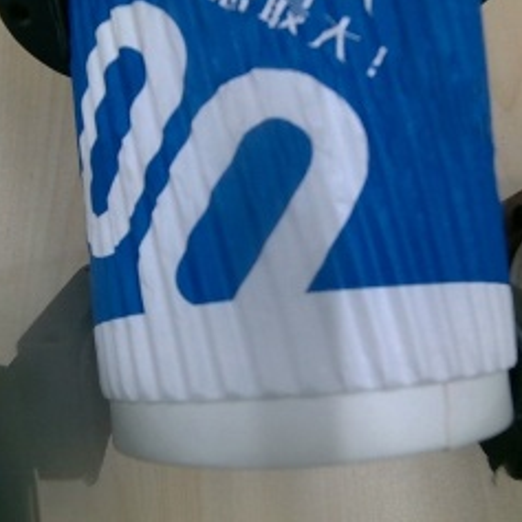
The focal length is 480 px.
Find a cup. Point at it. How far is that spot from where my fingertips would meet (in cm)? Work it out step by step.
Where the fingertips would meet: pixel (272, 285), depth ≈ 11.2 cm
Cup: pixel (287, 225), depth ≈ 5.5 cm
Ahead = object depth - fingertip depth = 5.5 - 11.2 = -5.7 cm
Right of the fingertips ≈ -0.3 cm
Down from the fingertips ≈ -1.0 cm
Total distance = √(ahead² + right² + down²) = √((-5.7)² + (-0.3)² + (-1.0)²) = 5.8 cm
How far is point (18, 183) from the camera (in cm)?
17.2
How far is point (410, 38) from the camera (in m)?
0.058
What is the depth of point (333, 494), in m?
0.153
